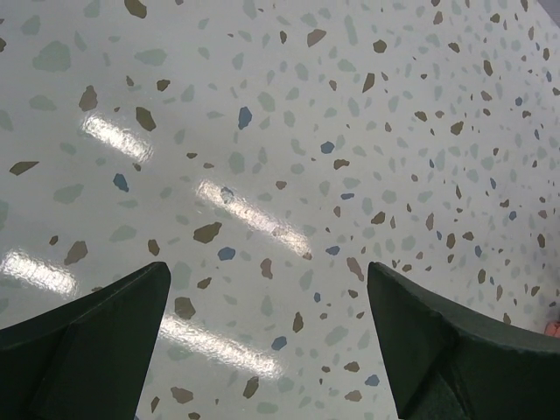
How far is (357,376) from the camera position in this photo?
354 mm

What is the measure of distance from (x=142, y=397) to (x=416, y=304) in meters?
0.27

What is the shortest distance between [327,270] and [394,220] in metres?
0.10

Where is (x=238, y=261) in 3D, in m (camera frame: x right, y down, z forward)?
(-0.042, 0.043, 0.307)

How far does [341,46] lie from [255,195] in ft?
0.60

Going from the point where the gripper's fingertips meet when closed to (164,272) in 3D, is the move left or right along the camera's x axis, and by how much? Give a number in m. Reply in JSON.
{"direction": "left", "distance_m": 0.043}

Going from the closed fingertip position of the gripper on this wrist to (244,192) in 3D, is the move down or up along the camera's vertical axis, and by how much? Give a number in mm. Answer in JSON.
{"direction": "up", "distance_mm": 42}

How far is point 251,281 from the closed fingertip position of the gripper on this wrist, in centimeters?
16.9

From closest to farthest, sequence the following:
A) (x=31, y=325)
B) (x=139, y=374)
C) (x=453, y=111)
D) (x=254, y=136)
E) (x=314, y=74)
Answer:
(x=31, y=325) < (x=139, y=374) < (x=254, y=136) < (x=314, y=74) < (x=453, y=111)

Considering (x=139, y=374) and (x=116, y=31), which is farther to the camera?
(x=116, y=31)

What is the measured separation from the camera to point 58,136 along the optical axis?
10.00 inches

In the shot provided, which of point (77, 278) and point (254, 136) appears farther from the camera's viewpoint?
point (254, 136)

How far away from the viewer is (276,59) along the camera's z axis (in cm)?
32.4

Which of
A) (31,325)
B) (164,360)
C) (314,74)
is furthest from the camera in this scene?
(314,74)

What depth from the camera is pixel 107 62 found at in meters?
0.27

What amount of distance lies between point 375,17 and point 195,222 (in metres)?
0.29

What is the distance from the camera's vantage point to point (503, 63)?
1.480ft

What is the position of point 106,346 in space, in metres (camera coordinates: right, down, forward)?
(-0.050, 0.037, 0.095)

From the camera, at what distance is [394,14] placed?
14.99 inches

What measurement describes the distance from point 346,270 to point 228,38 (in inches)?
9.79

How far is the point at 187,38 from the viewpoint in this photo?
0.29 metres

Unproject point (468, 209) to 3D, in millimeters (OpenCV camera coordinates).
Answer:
(227, -4, 421)

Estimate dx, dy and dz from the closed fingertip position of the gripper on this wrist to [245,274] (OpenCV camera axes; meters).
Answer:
(-0.028, 0.031, 0.161)

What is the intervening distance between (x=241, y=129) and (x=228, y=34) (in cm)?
8.6

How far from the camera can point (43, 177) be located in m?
0.25

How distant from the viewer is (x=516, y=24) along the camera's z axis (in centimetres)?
46.3
